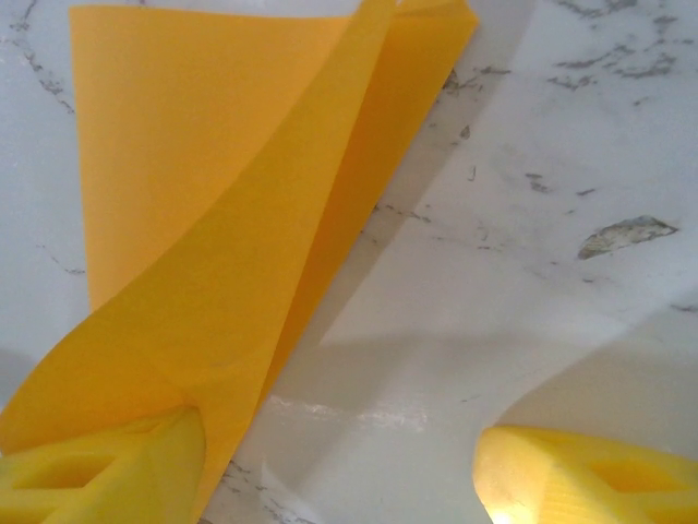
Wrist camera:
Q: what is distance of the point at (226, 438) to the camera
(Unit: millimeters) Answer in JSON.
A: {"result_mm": 101}
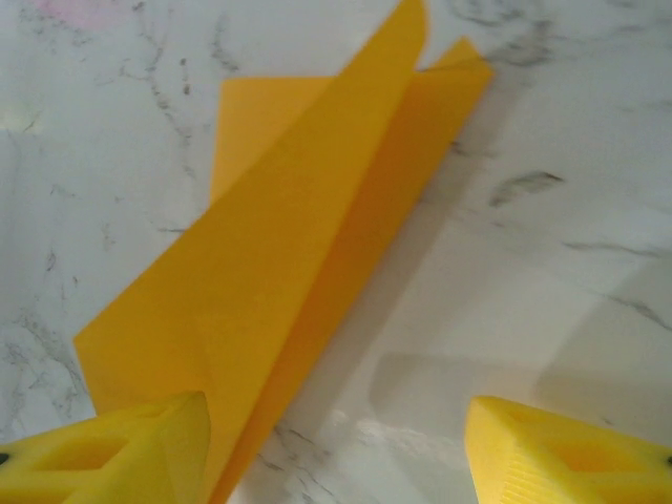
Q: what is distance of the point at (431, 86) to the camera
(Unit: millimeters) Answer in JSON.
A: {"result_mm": 94}
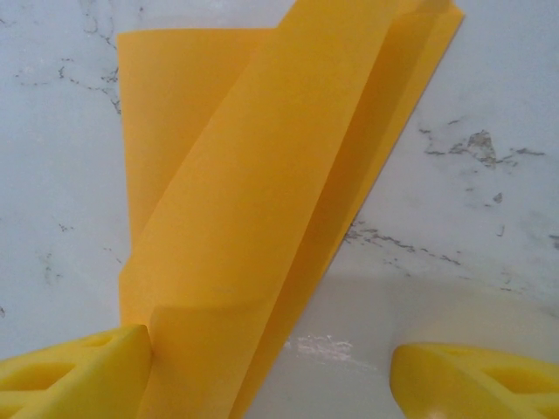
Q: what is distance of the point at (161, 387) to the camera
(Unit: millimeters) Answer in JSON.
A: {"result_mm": 102}
